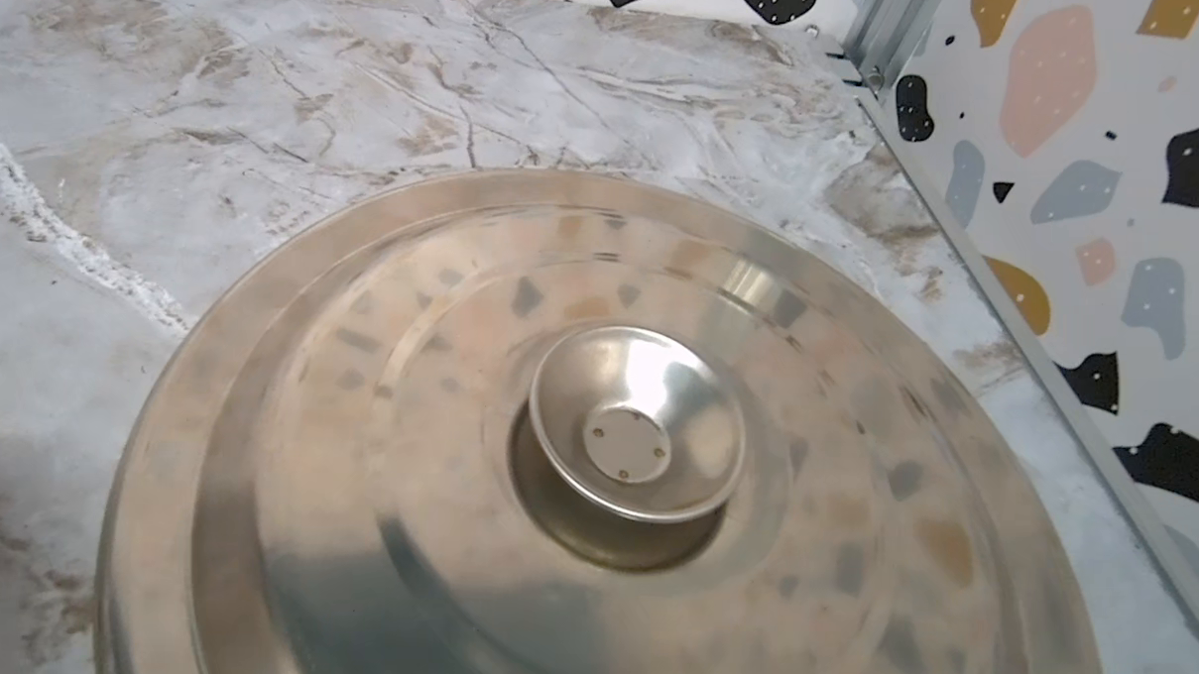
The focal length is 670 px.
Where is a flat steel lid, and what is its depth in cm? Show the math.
Position in the image: (601, 528)
Endpoints: (102, 582), (1074, 582)
Apparent size = 1074 - 102 = 972 px
Physical size ≈ 25.2 cm
Depth = focal length · physical size / apparent size = 670 · 25.2 / 972 = 17.4 cm
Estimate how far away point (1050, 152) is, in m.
0.331
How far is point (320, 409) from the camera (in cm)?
18.5
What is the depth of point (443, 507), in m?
0.166
